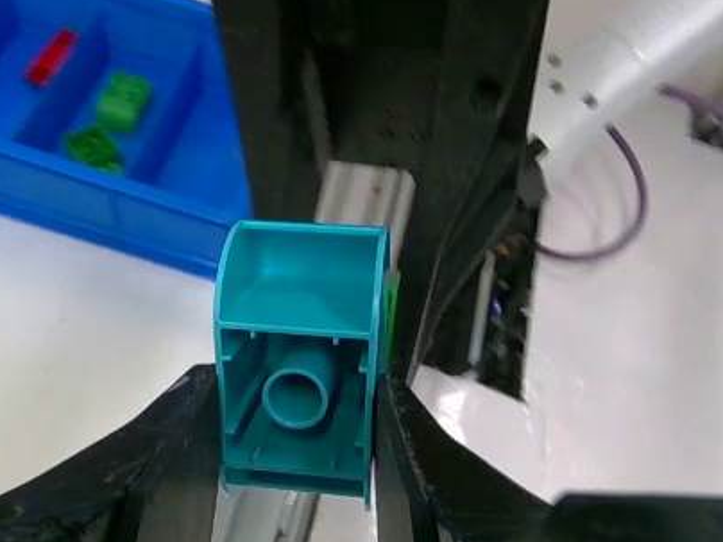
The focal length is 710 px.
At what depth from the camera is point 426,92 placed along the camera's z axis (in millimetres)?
202

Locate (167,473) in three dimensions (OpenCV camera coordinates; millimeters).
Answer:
(-26, 27, 90)

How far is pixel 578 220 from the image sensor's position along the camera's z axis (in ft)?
2.10

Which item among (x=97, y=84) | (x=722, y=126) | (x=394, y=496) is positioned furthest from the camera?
(x=722, y=126)

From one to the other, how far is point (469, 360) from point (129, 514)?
465mm

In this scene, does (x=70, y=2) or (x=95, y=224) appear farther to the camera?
(x=70, y=2)

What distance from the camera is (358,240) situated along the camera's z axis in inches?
5.81

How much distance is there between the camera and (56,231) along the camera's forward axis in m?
0.51

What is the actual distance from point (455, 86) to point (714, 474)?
48.1cm

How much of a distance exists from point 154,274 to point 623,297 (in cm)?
38.6

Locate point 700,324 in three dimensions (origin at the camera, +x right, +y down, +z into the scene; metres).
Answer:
(0.288, 0.046, 0.608)

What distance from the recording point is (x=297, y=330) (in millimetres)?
134

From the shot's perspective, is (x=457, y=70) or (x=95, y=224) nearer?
(x=457, y=70)

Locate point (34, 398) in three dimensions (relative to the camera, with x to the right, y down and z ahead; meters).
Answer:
(-0.212, 0.082, 0.441)

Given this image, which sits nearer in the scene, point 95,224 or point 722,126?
point 95,224

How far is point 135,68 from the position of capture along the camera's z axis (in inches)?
23.88

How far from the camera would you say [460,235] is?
198mm

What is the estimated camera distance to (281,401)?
0.14m

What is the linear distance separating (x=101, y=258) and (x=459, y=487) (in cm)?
47.2

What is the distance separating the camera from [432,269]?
0.18m

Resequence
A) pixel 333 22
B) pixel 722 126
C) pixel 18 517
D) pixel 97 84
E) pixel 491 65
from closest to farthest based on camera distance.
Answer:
pixel 18 517
pixel 491 65
pixel 333 22
pixel 97 84
pixel 722 126

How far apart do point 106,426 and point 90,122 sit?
10.24 inches

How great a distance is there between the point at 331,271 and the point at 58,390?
36.4 cm
